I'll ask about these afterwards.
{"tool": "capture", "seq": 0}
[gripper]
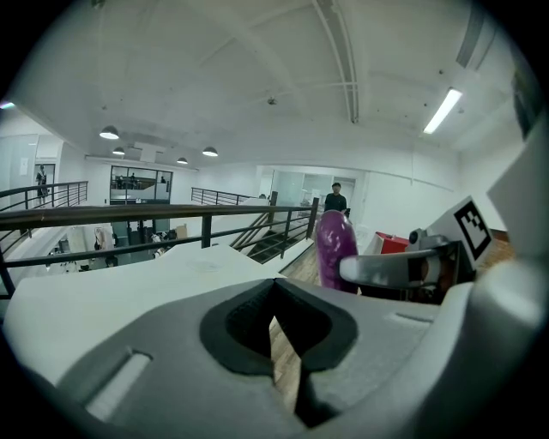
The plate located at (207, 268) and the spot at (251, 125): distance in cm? 486
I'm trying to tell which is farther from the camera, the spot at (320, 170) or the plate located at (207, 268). spot at (320, 170)
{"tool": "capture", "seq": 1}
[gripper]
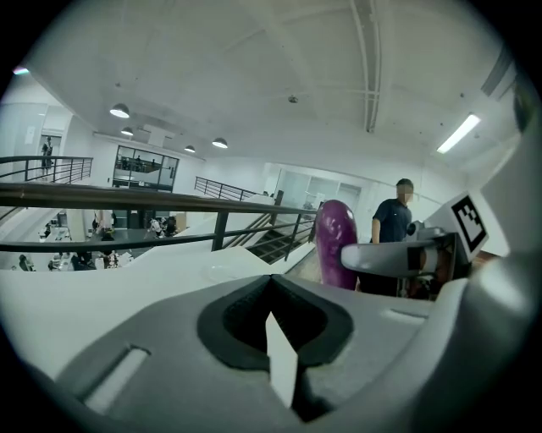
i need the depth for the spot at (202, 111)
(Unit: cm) 335
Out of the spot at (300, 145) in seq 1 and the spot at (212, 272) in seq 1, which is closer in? spot at (212, 272) in seq 1
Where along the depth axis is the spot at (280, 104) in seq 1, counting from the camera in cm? 287
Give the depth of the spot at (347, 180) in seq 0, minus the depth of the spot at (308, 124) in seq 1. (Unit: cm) 159
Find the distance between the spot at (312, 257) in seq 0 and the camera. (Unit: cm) 282
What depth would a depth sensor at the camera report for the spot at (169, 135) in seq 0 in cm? 397
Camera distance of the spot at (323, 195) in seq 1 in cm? 528
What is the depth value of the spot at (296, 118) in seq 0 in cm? 340
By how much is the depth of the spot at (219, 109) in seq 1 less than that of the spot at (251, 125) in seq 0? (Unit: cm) 67
